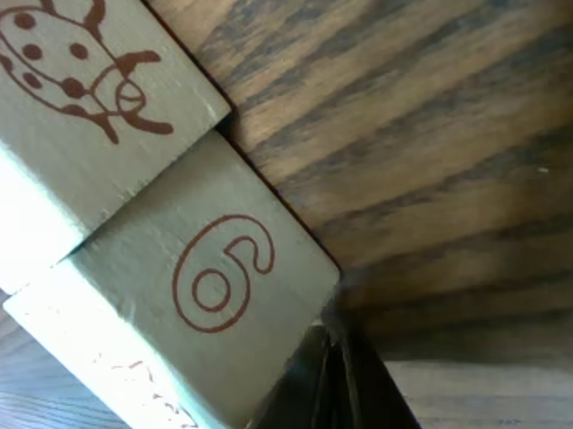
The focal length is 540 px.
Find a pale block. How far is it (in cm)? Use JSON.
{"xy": [179, 305], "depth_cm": 6.9}
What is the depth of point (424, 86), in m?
0.059
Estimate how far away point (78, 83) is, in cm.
6.4
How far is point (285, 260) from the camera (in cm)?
7.9
